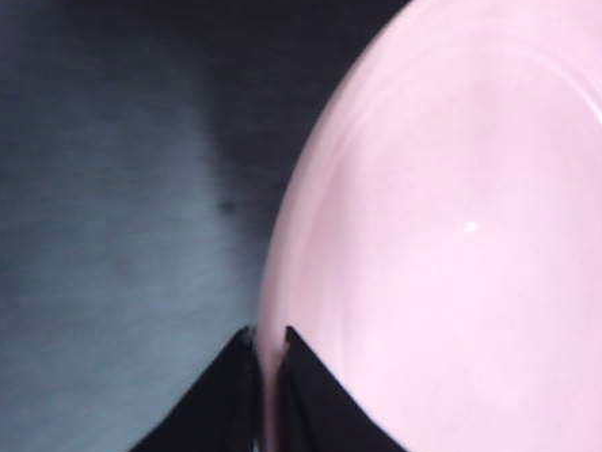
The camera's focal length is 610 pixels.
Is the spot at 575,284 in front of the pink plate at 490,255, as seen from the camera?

no

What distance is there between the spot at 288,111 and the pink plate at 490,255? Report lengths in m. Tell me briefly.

Roughly 0.096 meters.

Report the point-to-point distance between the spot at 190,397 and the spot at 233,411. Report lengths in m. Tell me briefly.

Straight line: 0.008 meters.

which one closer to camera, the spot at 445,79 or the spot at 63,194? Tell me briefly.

It looks like the spot at 445,79 is nearer.

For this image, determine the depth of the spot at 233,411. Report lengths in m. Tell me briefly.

I'd say 0.091 meters.

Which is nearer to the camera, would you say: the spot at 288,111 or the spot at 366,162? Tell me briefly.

The spot at 366,162 is nearer the lens.

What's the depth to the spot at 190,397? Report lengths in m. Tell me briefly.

Looks like 0.095 meters.

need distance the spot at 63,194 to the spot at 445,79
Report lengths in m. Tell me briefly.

Straight line: 0.129 meters.

